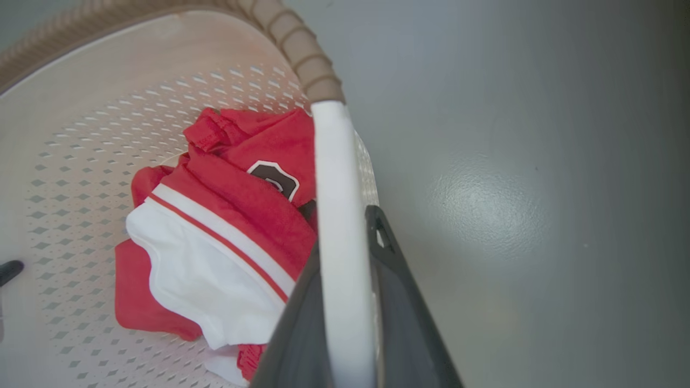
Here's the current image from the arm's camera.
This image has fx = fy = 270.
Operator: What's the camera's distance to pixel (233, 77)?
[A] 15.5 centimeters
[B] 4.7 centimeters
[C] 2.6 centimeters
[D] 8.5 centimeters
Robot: [A] 15.5 centimeters
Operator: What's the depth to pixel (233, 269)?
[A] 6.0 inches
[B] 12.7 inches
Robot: [A] 6.0 inches
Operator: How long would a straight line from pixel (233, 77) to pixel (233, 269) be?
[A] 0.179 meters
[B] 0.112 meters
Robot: [B] 0.112 meters
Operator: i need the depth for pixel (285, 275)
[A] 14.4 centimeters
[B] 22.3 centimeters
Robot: [A] 14.4 centimeters
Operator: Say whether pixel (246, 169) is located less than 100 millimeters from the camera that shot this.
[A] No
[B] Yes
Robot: [A] No
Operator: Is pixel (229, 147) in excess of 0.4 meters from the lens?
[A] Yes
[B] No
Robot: [B] No
